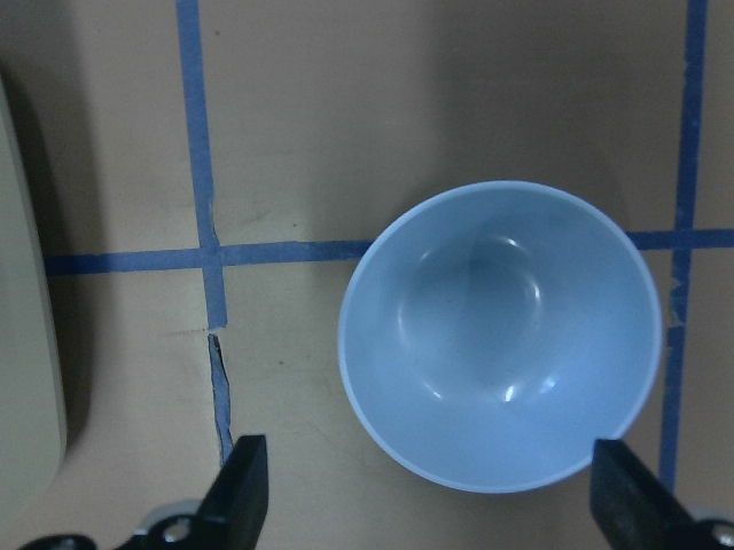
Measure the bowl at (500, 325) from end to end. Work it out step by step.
Physical span ≈ 13.7 cm
Endpoints: (338, 336), (661, 336)
Apparent span = 661 − 338 = 323 px
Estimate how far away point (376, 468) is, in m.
0.30
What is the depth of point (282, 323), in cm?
28.0
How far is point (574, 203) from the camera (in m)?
0.21
